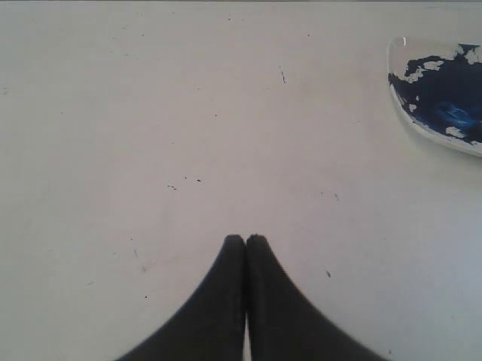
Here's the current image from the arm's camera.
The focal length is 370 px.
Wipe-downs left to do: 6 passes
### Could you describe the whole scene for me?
A pale, mostly bare surface with small dark specks and scuffs fills the view. Part of a white-rimmed, dark blue dish shows at the upper right, and a black gripper reaches in from the bottom.

### Work out how far the gripper fingertips are from the plate at x=410, y=120.
About 33.3 centimeters

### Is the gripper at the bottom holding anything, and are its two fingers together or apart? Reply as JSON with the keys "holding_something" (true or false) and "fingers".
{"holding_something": false, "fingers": "together"}

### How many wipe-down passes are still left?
6 passes

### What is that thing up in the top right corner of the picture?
It looks like a round plate or shallow dish with a white rim and a dark blue, patchy middle.

